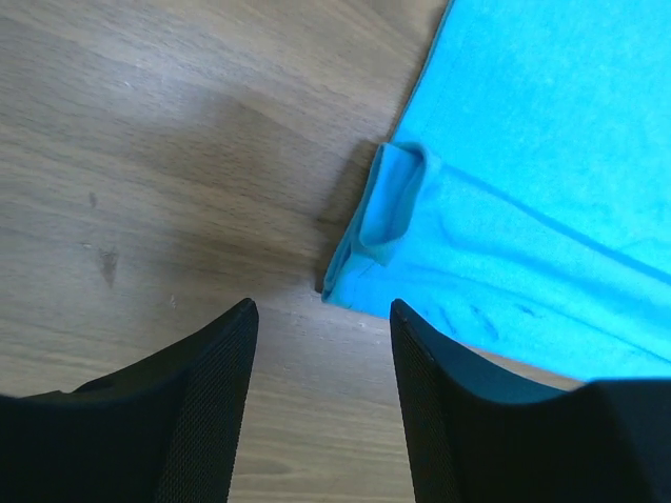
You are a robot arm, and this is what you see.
### Checking: how far is the spot at pixel 377,358 from the spot at pixel 573,337?
Options: 0.182 m | 0.046 m | 0.073 m | 0.115 m
0.115 m

### Checking: how far is the spot at pixel 107,17 from the spot at pixel 381,46?
Options: 0.038 m | 0.095 m | 0.060 m | 0.149 m
0.095 m

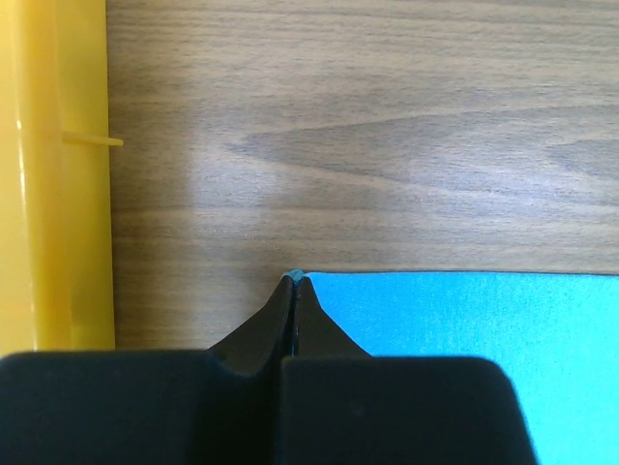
### Checking: how far is the spot at pixel 533,181 from the spot at pixel 337,217?
Options: 0.078 m | 0.049 m
0.078 m

### Checking: how far is the spot at pixel 565,293 from the spot at pixel 147,319?
Options: 0.080 m | 0.800 m | 0.173 m | 0.372 m
0.173 m

